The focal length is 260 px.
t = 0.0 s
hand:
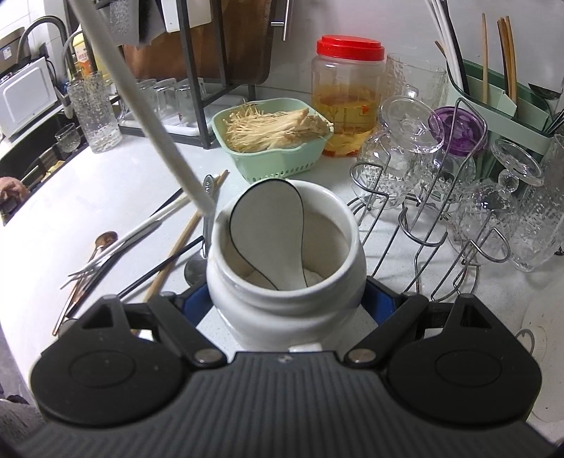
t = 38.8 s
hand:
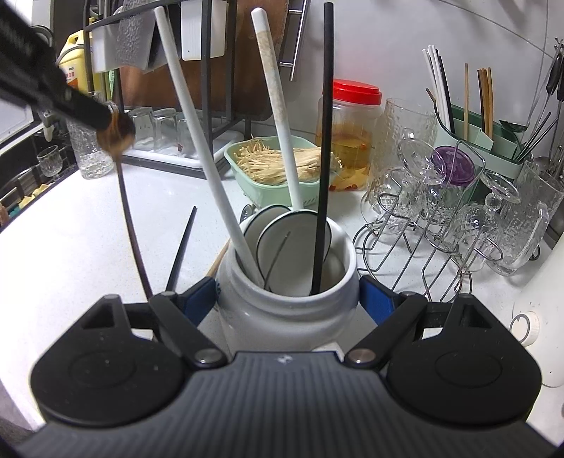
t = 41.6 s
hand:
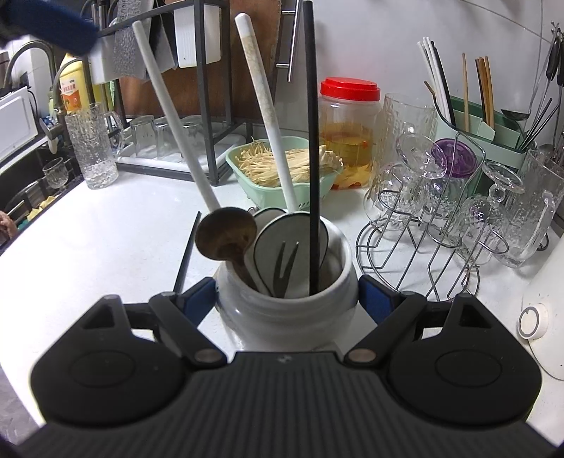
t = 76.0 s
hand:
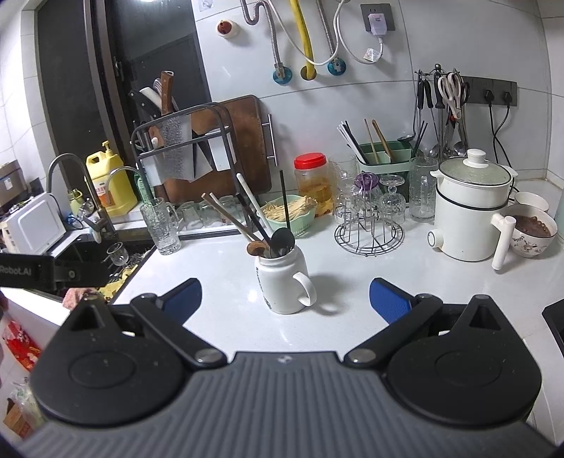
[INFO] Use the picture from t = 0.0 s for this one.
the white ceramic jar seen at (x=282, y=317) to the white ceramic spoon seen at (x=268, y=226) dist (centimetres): 4.5
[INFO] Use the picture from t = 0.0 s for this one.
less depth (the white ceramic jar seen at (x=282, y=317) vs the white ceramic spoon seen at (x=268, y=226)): white ceramic jar
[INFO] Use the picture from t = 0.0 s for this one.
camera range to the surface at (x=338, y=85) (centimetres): 29.5
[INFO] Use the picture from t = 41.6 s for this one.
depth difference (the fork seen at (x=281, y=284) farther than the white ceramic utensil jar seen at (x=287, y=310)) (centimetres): 2.1
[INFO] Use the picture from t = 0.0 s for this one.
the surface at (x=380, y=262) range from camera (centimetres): 23.7
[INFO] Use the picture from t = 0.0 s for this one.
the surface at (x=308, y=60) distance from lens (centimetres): 38.1
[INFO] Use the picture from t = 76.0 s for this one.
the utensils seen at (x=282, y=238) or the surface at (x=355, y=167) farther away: surface at (x=355, y=167)
